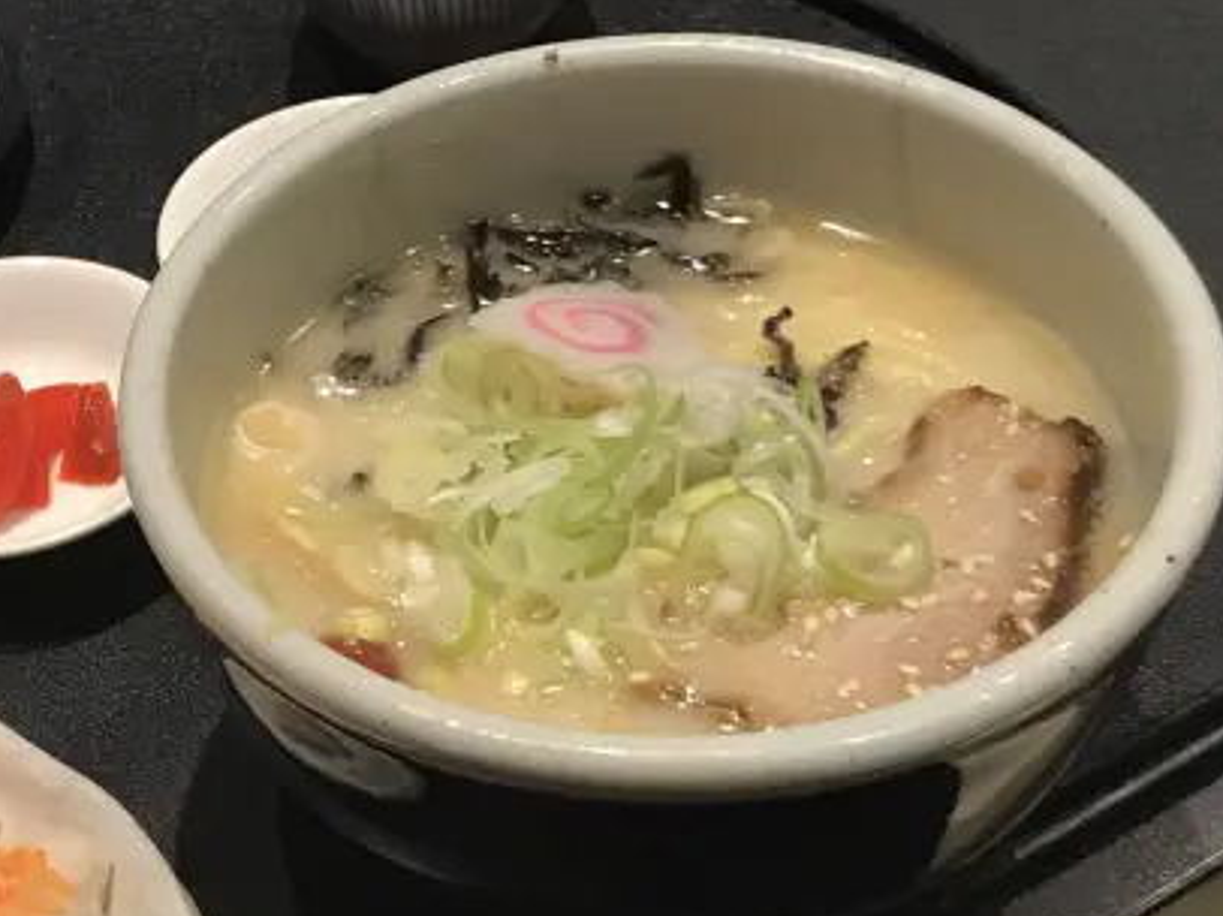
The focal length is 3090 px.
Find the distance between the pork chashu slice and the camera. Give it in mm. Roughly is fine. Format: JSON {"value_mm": 504}
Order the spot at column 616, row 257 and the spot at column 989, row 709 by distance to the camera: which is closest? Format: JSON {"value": "spot at column 989, row 709"}
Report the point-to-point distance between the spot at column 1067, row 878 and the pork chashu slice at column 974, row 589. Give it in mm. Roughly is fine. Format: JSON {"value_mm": 64}
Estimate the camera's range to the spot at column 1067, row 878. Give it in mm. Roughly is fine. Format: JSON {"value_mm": 535}
